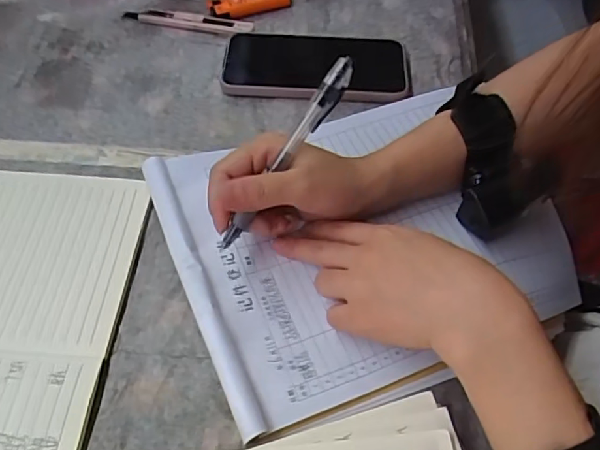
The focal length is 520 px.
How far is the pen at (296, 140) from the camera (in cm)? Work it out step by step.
Opposite edges: (350, 58), (223, 249)
Real size across the view: about 14.0 cm
Apparent size = sqrt((350 - 223)^2 + (249 - 58)^2) = 229 px
Distance from the camera = focal length * real size / apparent size = 520 * 14.0 / 229 = 31.8 cm
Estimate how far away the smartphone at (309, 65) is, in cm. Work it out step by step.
Opposite edges: (222, 63), (409, 72)
Real size across the view: about 16.6 cm
Apparent size = sqrt((409 - 222)^2 + (72 - 63)^2) = 187 px
Distance from the camera = focal length * real size / apparent size = 520 * 16.6 / 187 = 46.2 cm
